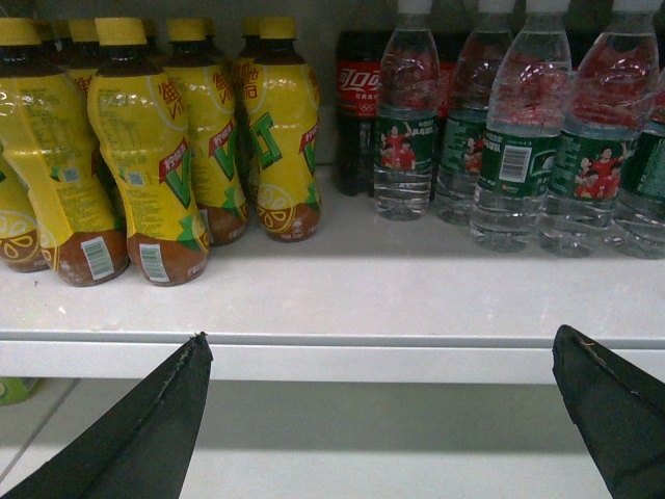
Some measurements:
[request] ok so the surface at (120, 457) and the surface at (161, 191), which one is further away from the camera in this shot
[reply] surface at (161, 191)
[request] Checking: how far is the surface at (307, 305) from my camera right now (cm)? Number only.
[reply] 34.4
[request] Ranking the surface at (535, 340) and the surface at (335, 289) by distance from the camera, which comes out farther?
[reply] surface at (335, 289)
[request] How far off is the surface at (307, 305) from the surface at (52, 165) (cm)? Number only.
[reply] 21.9
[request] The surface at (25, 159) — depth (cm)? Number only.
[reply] 30.0
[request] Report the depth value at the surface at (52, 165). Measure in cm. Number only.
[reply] 30.7
